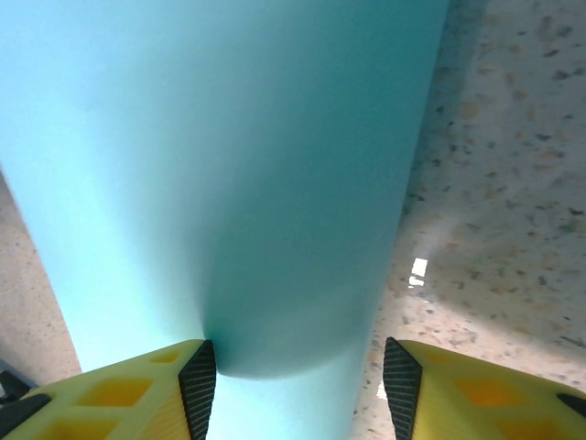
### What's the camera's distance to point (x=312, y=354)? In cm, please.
10.9 cm

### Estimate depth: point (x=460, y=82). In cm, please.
8.1 cm

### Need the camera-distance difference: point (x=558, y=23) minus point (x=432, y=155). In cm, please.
-2.1 cm

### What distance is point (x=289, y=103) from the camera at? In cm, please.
7.8 cm

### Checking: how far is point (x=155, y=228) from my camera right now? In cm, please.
8.9 cm

